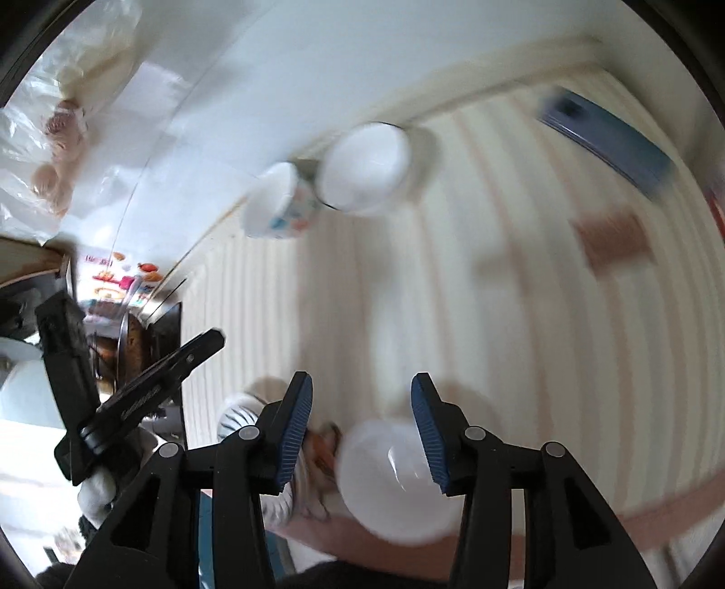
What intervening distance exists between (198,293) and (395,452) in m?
0.54

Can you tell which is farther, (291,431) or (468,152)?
(468,152)

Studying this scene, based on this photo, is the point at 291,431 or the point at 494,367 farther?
the point at 494,367

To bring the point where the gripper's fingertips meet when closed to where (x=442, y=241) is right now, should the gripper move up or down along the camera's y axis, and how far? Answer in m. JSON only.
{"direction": "up", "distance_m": 0.101}

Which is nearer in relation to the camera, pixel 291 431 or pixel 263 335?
pixel 291 431

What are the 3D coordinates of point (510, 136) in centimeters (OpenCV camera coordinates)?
(15.9, -18.3, 22.4)

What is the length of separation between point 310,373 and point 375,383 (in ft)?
0.30

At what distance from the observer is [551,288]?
0.636 ft

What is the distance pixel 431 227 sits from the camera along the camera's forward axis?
10.49 inches

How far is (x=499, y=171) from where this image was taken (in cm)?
23.0

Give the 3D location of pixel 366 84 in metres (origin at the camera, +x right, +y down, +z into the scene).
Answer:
(0.006, -0.273, 0.260)

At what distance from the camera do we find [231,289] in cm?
46.6

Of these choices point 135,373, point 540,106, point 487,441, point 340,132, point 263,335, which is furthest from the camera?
point 135,373

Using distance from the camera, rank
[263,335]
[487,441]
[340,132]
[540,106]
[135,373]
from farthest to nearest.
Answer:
1. [135,373]
2. [263,335]
3. [340,132]
4. [540,106]
5. [487,441]

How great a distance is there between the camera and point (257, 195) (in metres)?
0.37

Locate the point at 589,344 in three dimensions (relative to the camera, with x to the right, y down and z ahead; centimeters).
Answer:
(18.4, 2.9, 16.8)

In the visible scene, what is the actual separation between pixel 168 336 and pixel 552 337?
0.86 metres

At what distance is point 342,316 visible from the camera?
31.1 cm

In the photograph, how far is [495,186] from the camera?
23.2cm

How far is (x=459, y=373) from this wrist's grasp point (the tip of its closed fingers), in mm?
134

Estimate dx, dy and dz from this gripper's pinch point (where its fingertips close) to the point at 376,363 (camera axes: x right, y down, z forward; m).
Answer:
(0.014, 0.019, 0.150)

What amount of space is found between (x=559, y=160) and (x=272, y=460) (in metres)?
0.31

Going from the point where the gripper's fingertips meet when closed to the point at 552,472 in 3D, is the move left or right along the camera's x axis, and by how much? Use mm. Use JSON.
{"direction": "right", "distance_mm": 51}

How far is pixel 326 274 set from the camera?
336 mm

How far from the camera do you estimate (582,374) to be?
0.17 meters

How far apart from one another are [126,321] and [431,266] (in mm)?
726

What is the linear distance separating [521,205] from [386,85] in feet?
0.72
